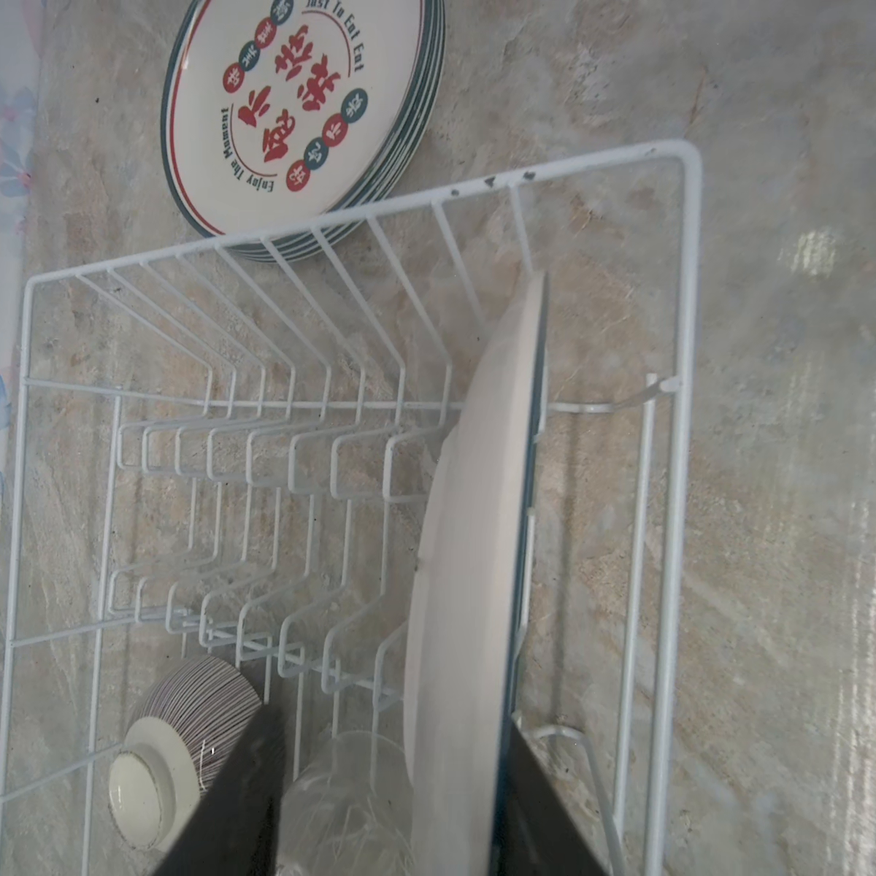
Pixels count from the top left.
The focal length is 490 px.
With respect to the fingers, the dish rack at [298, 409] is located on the left.
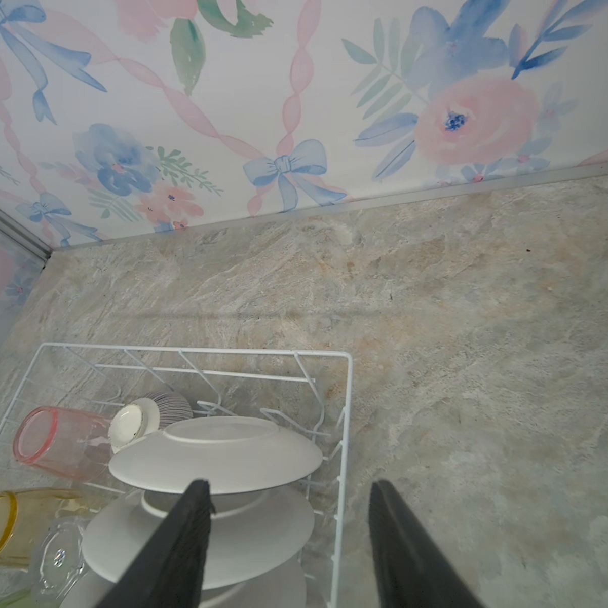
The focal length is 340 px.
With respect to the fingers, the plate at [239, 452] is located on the left.
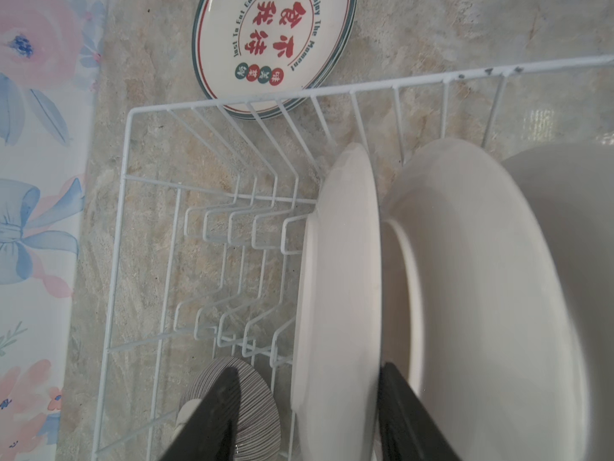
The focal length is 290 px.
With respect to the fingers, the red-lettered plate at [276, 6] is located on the left.
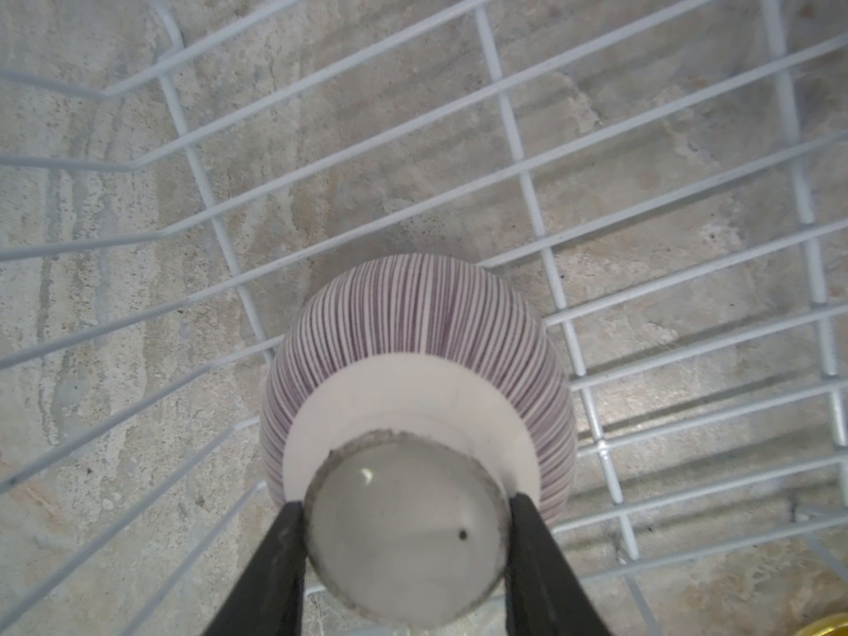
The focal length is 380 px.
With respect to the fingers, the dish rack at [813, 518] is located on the right.
